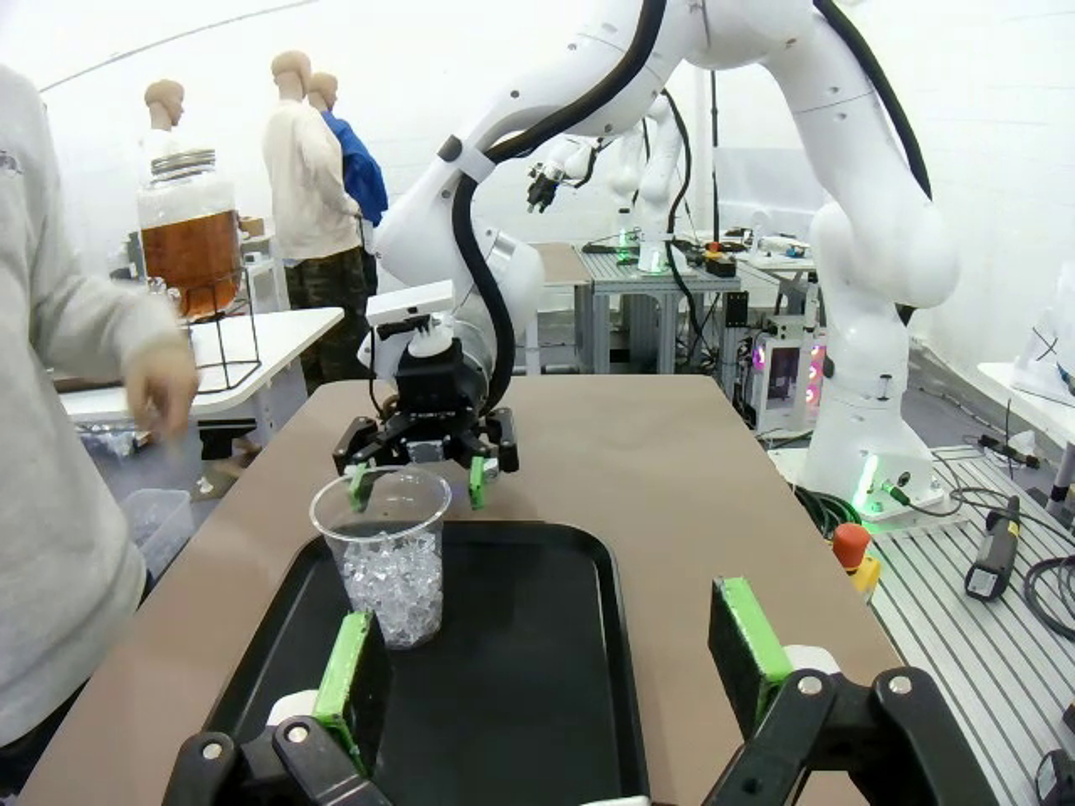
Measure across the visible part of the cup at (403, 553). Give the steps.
True size: about 12.5 cm
Edges: (364, 470), (438, 627)
Apparent size = sqrt((438 - 364)^2 + (627 - 470)^2) = 174 px
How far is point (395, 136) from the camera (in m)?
3.35
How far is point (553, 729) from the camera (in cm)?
33.4
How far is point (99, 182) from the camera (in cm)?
326.0
